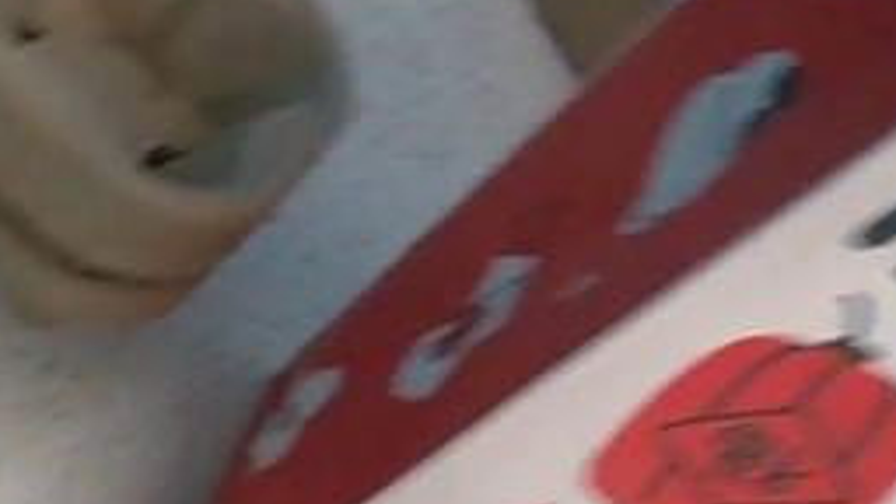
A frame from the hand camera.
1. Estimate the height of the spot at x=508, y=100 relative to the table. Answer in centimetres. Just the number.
0
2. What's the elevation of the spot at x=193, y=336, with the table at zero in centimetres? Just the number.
0
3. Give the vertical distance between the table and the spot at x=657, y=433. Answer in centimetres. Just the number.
18
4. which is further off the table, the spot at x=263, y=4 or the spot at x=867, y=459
spot at x=867, y=459
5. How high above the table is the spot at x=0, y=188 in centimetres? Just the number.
7
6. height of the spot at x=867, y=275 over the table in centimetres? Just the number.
23
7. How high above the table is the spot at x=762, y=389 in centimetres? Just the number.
20
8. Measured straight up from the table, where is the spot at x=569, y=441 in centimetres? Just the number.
17
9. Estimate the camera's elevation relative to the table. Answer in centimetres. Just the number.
32
